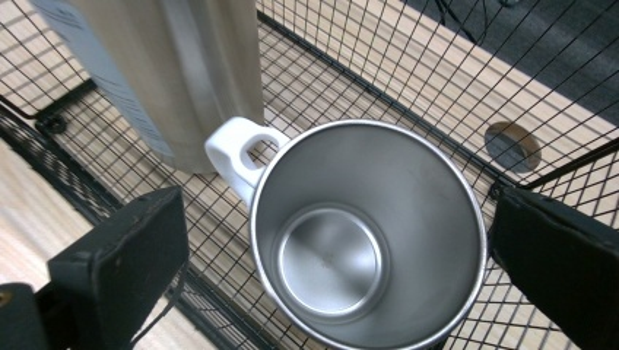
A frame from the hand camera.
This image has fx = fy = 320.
Say which is more distant from the camera: the point at (288, 98) or the point at (175, 155).
I think the point at (288, 98).
Compare the tumbler at (183, 72) with the point at (332, 107): which one is closer to the camera?
The tumbler at (183, 72), I think.
What is the distance between the camera and the point at (412, 104)?
Approximately 10.7in.
How far into the scene is the point at (540, 277), counting from the camera?
The point at (540, 277) sits about 2.8in away.
How far does the point at (491, 164) lie from the point of view of this shot?
About 10.1in.
is the point at (279, 328) closer than 13in to the camera
Write 1 for yes and 0 for no.
1
how far is it the point at (491, 164) to the tumbler at (183, 72)
My estimate is 9.4in.
